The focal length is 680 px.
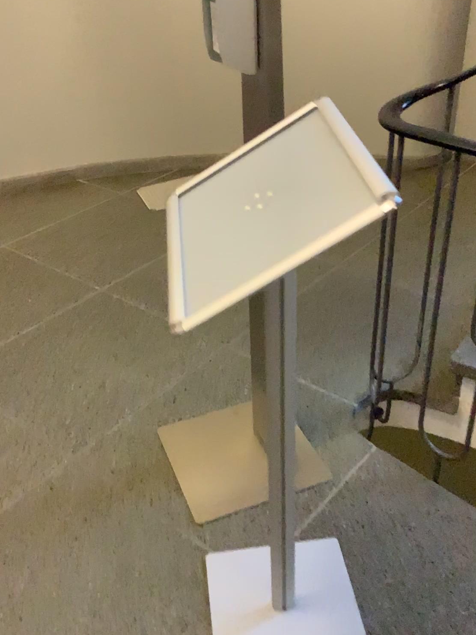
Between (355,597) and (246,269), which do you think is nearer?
(246,269)

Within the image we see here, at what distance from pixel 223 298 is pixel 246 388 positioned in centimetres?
136

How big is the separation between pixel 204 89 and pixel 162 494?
250 cm

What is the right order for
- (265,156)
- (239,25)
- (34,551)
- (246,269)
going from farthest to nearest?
(34,551), (239,25), (265,156), (246,269)

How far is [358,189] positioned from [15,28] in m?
3.02

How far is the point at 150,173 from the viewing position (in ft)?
12.5

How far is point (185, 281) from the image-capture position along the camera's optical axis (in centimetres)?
94

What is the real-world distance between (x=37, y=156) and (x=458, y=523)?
290cm

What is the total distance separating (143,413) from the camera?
2.12 meters

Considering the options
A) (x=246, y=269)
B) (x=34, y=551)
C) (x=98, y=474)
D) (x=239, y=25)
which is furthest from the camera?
(x=98, y=474)

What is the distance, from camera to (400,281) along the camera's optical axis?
2.25m

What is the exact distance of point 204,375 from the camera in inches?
89.4

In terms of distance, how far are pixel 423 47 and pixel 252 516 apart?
2617 mm

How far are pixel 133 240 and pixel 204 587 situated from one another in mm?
1873

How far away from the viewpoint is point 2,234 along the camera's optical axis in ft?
10.7

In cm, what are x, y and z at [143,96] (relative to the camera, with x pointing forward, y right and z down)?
(364, -50, -118)

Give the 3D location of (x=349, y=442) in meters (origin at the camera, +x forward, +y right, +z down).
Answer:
(1.96, 0.32, 0.36)

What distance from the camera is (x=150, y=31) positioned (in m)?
3.47

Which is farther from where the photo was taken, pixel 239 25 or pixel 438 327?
pixel 438 327

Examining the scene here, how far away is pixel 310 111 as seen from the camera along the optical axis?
3.65ft

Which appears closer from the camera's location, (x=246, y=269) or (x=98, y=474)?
(x=246, y=269)

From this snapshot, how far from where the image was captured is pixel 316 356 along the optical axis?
7.60 ft

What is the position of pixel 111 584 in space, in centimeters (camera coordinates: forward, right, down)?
(161, -30, 63)
